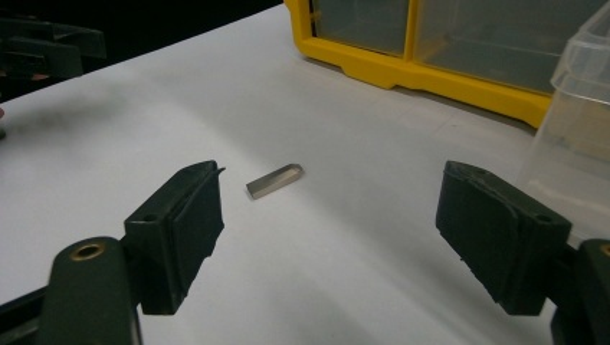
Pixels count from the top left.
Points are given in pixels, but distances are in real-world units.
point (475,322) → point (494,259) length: 7.3 centimetres
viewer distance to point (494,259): 7.6 centimetres
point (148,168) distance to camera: 23.5 centimetres
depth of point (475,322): 13.0 centimetres
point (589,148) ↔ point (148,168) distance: 25.1 centimetres
